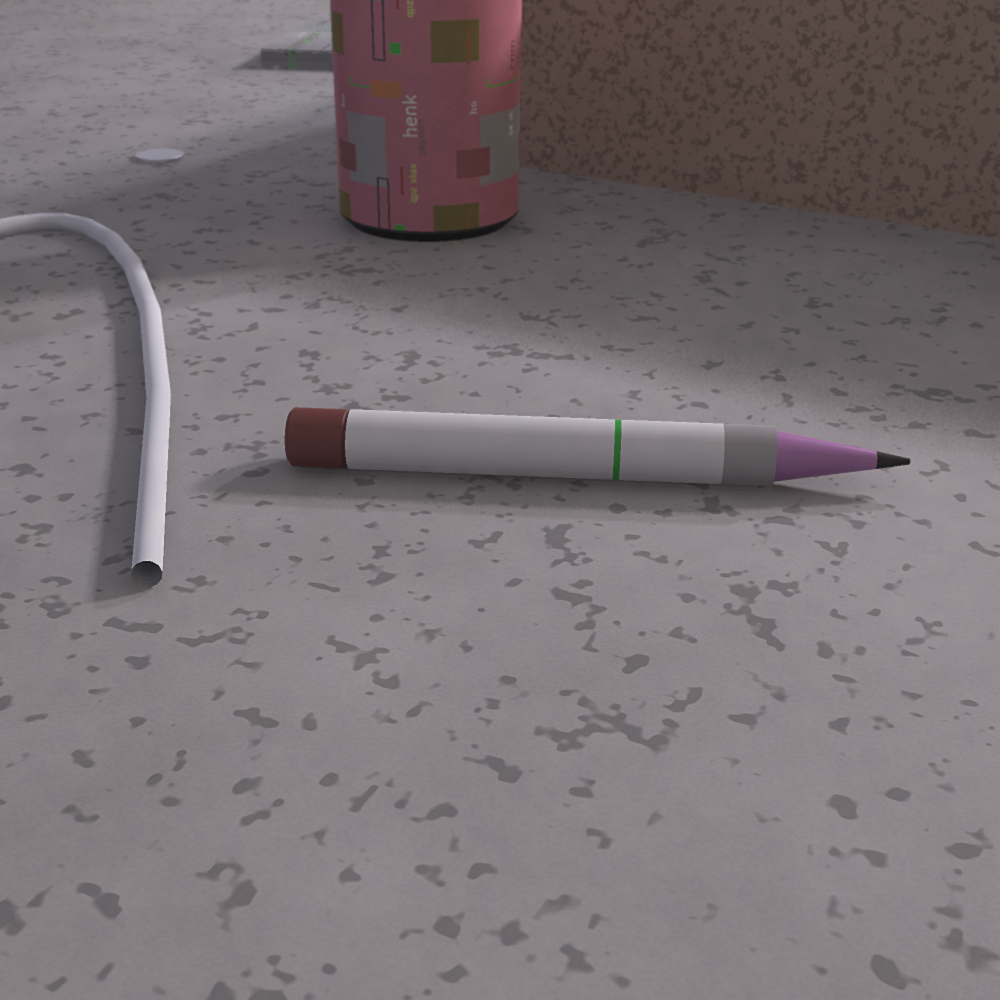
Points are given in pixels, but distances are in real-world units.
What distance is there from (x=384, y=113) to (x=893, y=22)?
18.3 cm

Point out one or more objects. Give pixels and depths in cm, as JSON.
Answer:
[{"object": "marker", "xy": [566, 447], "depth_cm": 30.6}]

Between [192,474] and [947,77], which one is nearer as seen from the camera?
[192,474]

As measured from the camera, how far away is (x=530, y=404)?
13.90 inches

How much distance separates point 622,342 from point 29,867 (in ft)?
0.795

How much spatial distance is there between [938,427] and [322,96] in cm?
46.9

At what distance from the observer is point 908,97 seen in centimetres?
48.9

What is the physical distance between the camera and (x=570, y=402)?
0.354 m

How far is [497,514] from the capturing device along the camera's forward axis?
0.298m

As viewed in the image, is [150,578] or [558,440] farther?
[558,440]

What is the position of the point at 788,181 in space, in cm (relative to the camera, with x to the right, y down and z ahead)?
(11.1, -12.2, 52.4)

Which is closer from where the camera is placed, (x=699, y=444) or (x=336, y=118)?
(x=699, y=444)

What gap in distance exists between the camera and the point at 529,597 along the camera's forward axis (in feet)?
0.877

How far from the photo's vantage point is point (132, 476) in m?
0.314

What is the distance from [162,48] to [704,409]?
62.2cm

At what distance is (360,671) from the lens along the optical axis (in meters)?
0.244

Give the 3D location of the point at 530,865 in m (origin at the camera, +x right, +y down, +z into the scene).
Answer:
(0.004, 0.054, 0.200)

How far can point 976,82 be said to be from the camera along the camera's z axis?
0.475m
